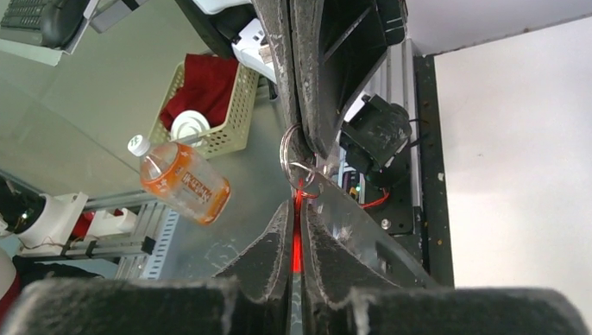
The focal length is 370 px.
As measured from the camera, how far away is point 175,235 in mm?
715

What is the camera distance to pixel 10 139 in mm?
1607

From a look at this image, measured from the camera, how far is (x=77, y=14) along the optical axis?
19.33 inches

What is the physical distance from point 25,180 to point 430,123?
6.483 feet

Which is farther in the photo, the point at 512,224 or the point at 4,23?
the point at 4,23

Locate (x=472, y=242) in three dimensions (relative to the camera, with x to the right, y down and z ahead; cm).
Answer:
(22.4, 9.5, 46.7)

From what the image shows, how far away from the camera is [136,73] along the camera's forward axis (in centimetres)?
122.2

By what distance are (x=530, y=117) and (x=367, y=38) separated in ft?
1.504

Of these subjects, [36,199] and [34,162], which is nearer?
[36,199]

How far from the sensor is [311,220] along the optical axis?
12.0 centimetres

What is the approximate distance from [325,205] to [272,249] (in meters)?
0.045

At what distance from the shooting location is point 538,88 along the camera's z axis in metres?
0.542

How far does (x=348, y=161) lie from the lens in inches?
19.62

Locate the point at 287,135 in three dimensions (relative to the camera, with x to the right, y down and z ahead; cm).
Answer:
(-0.3, -1.1, 12.8)

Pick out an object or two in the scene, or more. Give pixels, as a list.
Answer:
- keyring [291, 152]

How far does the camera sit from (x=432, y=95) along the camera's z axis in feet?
2.104

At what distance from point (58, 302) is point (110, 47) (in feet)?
4.316

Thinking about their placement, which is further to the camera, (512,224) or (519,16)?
(519,16)
